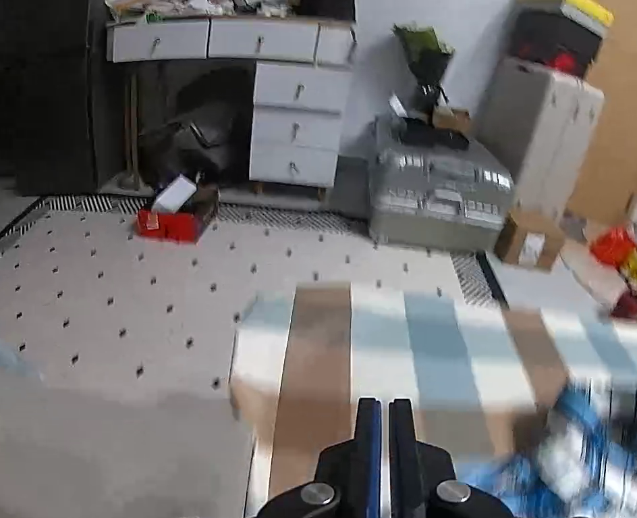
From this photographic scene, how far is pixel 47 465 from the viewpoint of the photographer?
7.05 inches

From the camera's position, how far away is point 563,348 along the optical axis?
0.376m

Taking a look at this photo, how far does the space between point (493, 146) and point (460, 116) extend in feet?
0.637

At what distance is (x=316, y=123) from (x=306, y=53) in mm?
249

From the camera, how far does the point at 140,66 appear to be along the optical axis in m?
1.371

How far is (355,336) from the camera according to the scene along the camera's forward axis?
36.4cm

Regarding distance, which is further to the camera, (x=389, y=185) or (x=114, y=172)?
(x=114, y=172)

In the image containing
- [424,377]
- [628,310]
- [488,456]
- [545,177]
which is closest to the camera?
[488,456]

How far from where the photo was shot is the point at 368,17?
151.3cm

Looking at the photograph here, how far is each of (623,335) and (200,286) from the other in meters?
0.965

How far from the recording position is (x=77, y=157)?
4.565 feet

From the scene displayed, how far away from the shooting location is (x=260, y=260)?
1210 millimetres

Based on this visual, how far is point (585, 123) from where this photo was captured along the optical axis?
1253 mm

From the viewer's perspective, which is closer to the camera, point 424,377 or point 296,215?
point 424,377

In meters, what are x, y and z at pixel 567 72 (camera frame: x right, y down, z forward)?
(0.888, -0.740, 1.266)

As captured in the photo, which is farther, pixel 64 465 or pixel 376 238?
pixel 376 238

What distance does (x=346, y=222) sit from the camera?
4.808ft

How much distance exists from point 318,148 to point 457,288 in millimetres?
663

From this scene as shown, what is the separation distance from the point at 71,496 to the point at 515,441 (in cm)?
30.8

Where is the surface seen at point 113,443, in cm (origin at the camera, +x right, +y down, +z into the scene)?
(-12.0, 9.7, 19.9)

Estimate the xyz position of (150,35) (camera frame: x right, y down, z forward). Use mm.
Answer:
(-585, -748, 1176)

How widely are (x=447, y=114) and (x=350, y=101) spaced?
427mm

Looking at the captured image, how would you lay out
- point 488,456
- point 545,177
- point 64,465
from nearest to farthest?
point 64,465 < point 488,456 < point 545,177
